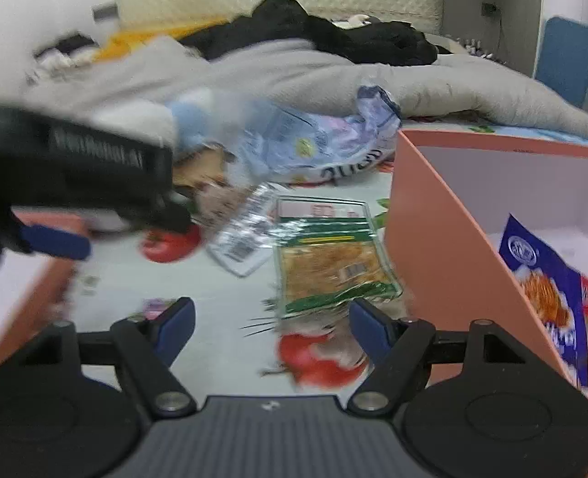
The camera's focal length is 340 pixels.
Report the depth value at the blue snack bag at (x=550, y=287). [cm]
20.4 cm.

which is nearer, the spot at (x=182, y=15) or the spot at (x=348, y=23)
The spot at (x=348, y=23).

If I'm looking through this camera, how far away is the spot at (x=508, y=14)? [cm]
133.9 cm.

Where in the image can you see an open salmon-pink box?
(x=440, y=233)

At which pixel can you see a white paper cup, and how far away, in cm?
Can't see any white paper cup.

